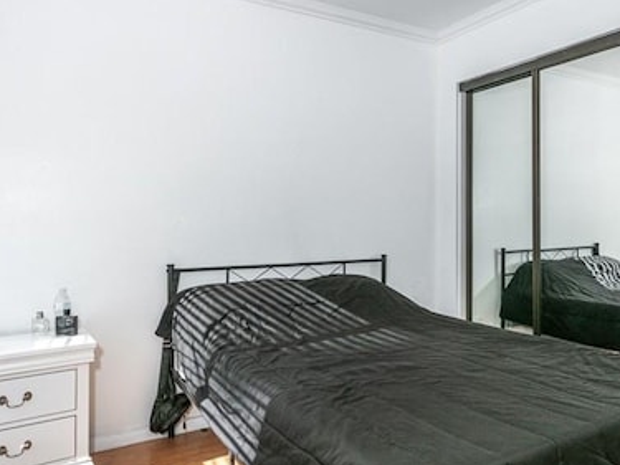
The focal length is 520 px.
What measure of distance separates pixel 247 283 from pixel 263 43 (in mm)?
1529

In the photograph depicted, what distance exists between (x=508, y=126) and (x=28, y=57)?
290 cm

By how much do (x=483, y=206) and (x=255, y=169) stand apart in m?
1.70

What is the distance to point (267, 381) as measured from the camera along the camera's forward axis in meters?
1.86

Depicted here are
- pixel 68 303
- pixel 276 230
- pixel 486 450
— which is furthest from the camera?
pixel 276 230

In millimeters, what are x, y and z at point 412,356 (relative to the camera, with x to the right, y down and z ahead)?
(437, 524, 2179)

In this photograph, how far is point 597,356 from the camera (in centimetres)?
204

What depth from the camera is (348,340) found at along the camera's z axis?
2.46 m

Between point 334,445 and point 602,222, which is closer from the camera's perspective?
point 334,445

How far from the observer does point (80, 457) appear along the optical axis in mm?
2460

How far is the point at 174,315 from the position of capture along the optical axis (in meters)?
2.91

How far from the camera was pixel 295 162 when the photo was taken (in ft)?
11.3

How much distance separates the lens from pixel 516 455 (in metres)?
1.22

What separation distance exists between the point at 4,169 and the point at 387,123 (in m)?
2.39

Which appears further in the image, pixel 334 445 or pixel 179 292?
pixel 179 292

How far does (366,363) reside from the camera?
2.07m

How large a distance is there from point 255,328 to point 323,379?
700mm

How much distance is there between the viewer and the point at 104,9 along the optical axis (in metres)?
2.92

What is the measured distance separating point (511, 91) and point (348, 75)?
1.14 metres

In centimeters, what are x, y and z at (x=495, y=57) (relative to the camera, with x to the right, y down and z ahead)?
(129, -121, 352)

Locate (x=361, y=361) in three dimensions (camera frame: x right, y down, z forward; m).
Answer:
(0.21, 0.52, 2.10)

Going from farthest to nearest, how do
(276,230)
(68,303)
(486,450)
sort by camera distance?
1. (276,230)
2. (68,303)
3. (486,450)
